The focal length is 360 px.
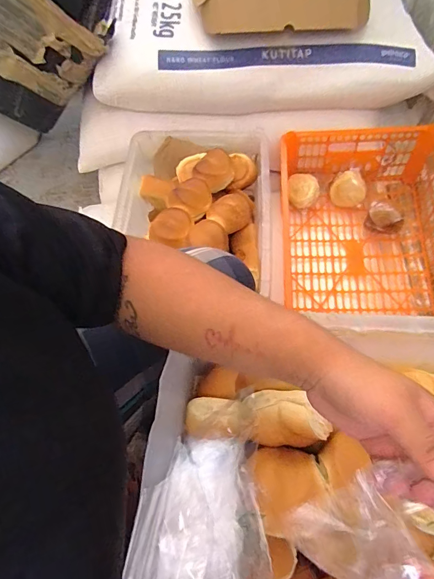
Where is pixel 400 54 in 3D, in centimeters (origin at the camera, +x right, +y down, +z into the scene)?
(36.4, -45.7, 71.8)

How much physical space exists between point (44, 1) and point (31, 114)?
0.282m

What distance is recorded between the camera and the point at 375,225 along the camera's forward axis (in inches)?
30.12

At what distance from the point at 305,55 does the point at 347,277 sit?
459 mm

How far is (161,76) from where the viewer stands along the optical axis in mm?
749

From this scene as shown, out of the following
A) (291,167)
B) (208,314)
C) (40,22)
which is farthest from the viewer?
(291,167)

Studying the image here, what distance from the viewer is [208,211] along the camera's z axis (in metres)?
0.697

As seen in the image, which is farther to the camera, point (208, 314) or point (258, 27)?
point (258, 27)

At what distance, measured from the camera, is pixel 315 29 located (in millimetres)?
710

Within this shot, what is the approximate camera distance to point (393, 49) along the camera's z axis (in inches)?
28.41

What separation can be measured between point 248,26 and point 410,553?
82.4 centimetres

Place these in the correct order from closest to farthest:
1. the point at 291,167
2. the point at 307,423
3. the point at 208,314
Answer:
the point at 208,314 < the point at 307,423 < the point at 291,167

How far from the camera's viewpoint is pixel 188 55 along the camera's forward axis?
2.463 ft

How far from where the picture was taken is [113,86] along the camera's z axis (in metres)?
0.749

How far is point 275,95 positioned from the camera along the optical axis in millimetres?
769

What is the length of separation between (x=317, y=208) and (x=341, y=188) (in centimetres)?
7.2

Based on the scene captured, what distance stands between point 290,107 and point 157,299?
0.681 metres

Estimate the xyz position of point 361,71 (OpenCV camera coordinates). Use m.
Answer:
(0.290, -0.426, 0.724)

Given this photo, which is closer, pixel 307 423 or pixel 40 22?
pixel 307 423

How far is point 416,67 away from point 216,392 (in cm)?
74.3

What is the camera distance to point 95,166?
0.898 metres

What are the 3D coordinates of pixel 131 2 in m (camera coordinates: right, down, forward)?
(-0.170, -0.588, 0.798)

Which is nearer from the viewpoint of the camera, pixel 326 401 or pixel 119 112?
pixel 326 401
